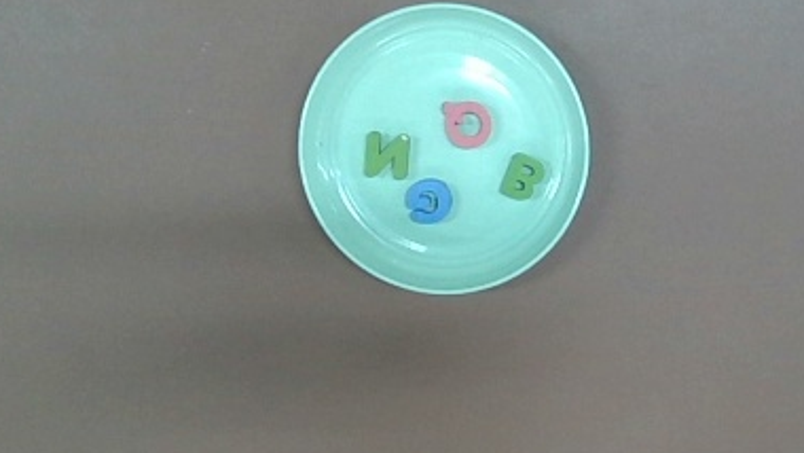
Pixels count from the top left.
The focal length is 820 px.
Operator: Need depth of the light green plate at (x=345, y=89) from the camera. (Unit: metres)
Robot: About 0.567m
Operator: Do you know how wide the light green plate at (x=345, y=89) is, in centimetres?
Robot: About 19.8cm
